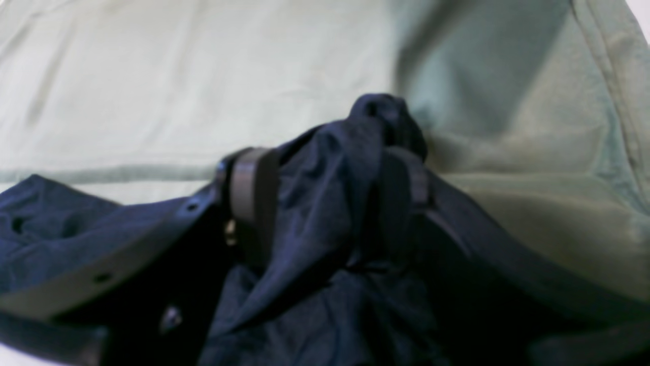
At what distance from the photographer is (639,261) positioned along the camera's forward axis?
0.146 metres

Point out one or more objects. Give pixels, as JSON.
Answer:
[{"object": "shirt", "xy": [376, 117]}]

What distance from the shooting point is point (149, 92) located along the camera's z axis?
251 millimetres

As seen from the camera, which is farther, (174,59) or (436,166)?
(174,59)

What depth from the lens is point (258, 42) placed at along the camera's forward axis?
9.38 inches

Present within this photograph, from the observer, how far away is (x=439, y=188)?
84 millimetres

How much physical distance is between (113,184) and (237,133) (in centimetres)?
11.8

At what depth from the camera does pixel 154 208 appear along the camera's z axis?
200 mm

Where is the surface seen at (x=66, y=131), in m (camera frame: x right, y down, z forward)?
(-0.247, -0.050, 0.262)

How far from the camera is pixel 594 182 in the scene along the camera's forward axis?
0.524ft

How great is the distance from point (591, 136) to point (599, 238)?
6.1 centimetres

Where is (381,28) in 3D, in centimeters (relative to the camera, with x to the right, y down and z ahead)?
(4.3, -12.1, 21.6)

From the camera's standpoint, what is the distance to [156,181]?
225 mm

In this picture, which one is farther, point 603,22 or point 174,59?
point 174,59

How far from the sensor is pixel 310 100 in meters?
0.213

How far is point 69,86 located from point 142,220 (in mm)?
204

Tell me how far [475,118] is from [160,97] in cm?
25.5
